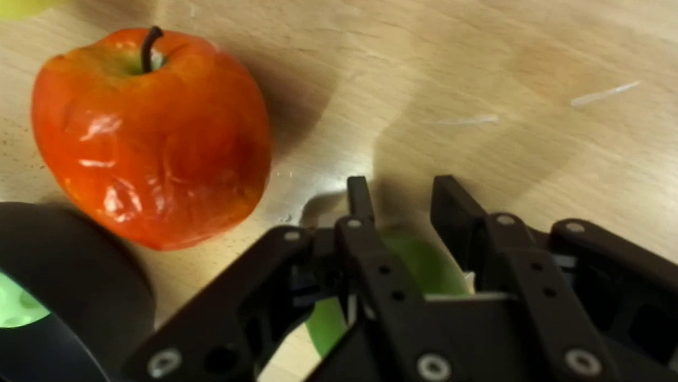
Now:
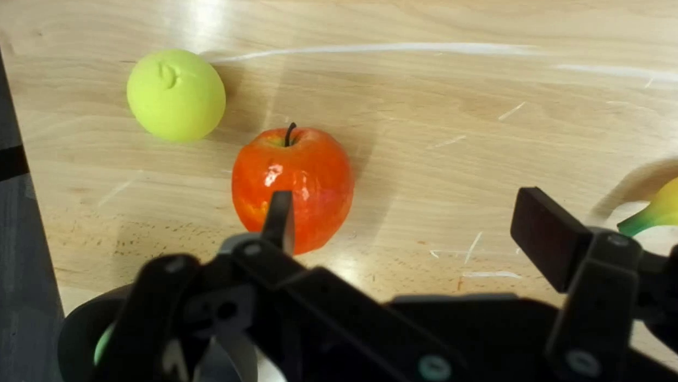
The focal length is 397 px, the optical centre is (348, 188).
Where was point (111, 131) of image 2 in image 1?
out of view
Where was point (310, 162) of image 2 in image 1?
[163, 123]
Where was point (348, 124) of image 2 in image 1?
[294, 45]
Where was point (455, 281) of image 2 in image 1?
hidden
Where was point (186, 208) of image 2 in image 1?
hidden
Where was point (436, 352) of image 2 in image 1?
on the gripper
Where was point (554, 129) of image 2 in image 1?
[676, 150]
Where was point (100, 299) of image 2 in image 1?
out of view
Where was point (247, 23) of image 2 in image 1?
out of view
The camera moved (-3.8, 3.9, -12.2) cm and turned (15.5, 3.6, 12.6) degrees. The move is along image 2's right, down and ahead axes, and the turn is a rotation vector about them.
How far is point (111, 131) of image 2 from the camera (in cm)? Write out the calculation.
Same point in image 1: out of view, so can't triangulate
Estimated depth ≈ 32.4 cm
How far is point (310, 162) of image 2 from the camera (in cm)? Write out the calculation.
Same point in image 1: (163, 123)
Lens distortion: small
Corrected for the turn = (163, 123) rotated by (-15.5, -3.6, -12.6) degrees = (132, 276)
Parallax in x = 132 - 310 = -178 px
Pixels from centre = 132 - 348 = -216 px
Depth = (focal length * move right - pixels from centre * move ahead) / parallax = (397 * (-3.8) - (-216) * (-12.2)) / (-178) = (-1508.6 - 2635.2) / (-178) = -4143.8 / (-178) = 23.3 cm
